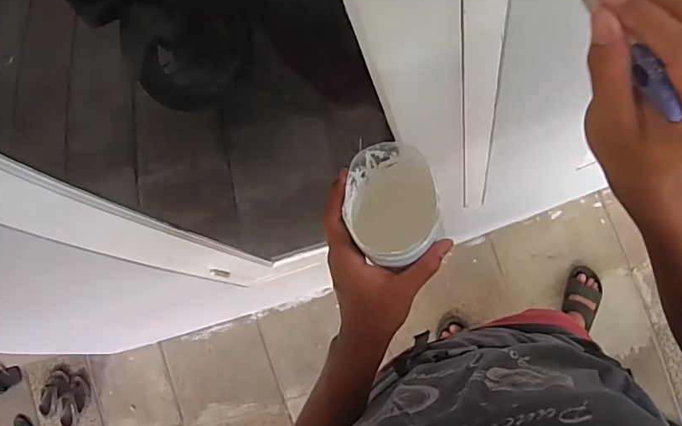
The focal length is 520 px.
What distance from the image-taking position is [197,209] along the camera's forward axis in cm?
181.0

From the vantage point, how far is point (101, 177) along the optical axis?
1930 mm

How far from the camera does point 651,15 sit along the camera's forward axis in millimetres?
181

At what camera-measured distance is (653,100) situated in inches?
7.97

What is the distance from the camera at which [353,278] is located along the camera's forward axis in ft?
1.49

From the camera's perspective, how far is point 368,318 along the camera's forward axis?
0.46 m

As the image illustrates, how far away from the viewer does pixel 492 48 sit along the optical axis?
48.4 cm

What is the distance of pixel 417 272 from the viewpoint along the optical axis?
0.45 m

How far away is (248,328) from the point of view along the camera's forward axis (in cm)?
168.0
